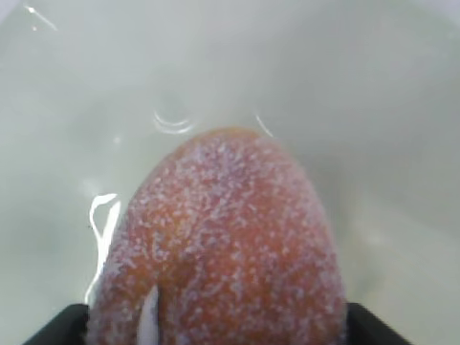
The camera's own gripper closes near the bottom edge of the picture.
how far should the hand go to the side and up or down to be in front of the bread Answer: The offset is 0.1 cm to the right and 3.4 cm up.
